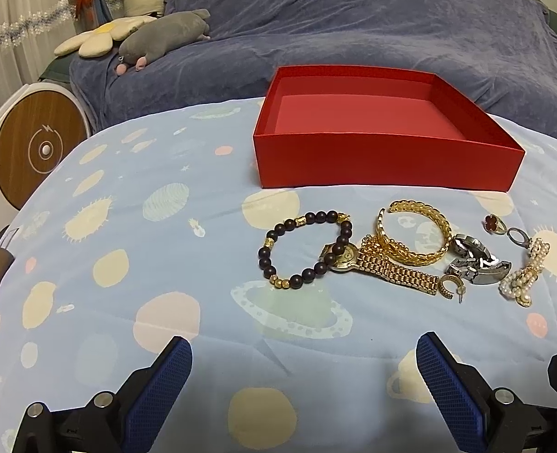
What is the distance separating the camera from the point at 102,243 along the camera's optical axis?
8.65 inches

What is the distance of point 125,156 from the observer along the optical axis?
0.337 meters

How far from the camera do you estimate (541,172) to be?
22.8cm

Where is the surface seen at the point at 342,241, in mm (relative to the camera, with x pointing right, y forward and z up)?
(40, 175, -9)

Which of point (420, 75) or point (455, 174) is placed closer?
point (455, 174)

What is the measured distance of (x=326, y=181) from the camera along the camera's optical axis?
0.231 meters

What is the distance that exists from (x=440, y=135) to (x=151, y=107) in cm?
93.5

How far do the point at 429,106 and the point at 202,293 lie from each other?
40.0cm

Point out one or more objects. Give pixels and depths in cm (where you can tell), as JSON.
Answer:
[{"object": "beaded bracelet", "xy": [308, 250]}, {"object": "empty red box", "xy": [378, 168], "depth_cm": 21.9}]

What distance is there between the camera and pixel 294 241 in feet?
0.638

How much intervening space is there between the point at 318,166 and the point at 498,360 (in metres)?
0.189

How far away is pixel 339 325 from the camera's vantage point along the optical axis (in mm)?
146

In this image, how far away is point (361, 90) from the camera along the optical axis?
1.263ft

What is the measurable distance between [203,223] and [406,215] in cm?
15.6

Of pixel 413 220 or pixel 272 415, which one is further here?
pixel 413 220

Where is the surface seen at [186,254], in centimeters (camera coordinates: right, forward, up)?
(-6.7, 19.7, -1.9)

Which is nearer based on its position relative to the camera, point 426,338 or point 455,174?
point 426,338

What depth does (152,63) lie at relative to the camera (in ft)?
2.893
